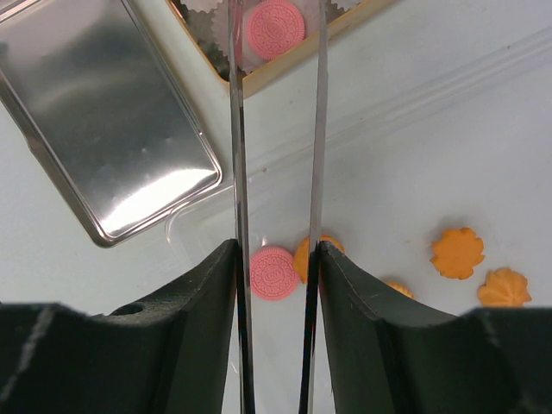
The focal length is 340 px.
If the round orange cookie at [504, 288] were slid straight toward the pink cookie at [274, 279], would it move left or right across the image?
Left.
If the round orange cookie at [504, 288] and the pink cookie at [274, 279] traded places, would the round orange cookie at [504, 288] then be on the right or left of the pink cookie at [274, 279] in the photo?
Left.
